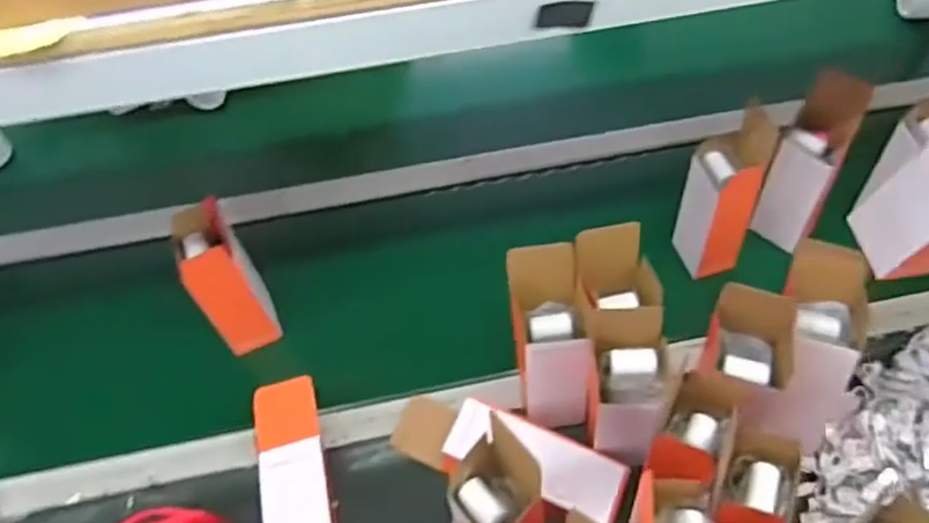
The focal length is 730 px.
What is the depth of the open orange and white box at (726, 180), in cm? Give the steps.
Edges: (753, 103), (693, 280)
True size ≈ 21.8 cm
Size in the image = √((753 − 693)² + (280 − 103)²) = 187 px
Distance = focal length × true size / size in the image = 730 × 21.8 / 187 = 85.1 cm
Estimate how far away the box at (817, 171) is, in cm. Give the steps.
Edges: (849, 73), (770, 242)
True size ≈ 22.5 cm
Size in the image = √((849 − 770)² + (242 − 73)²) = 187 px
Distance = focal length × true size / size in the image = 730 × 22.5 / 187 = 87.8 cm
